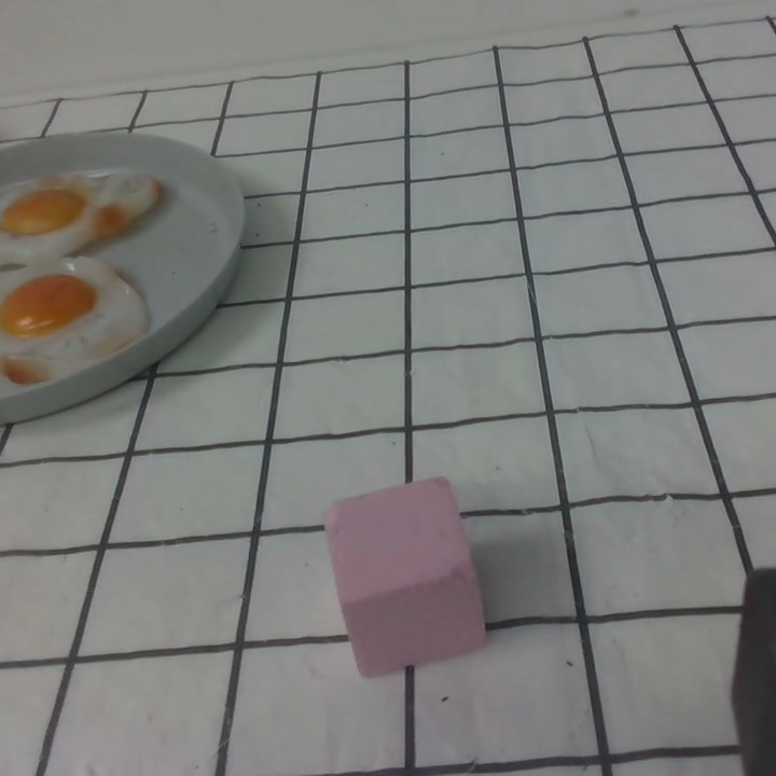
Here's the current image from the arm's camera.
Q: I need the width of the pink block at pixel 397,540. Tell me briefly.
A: About 0.034 m.
